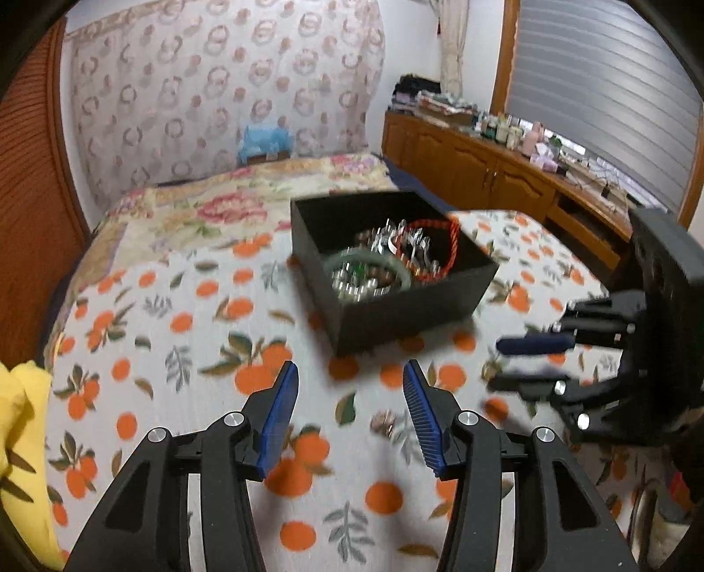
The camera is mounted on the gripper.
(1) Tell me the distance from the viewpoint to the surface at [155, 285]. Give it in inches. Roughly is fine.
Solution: About 8 inches from the camera.
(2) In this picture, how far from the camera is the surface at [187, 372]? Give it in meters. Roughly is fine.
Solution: I'd estimate 0.16 meters.
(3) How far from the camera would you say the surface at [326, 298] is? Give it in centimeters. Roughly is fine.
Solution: Approximately 17 centimeters.
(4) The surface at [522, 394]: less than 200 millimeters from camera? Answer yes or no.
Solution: Yes.
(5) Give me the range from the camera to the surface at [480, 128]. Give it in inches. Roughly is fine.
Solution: 55 inches.
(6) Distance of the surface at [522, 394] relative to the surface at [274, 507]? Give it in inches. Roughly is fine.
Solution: 6 inches
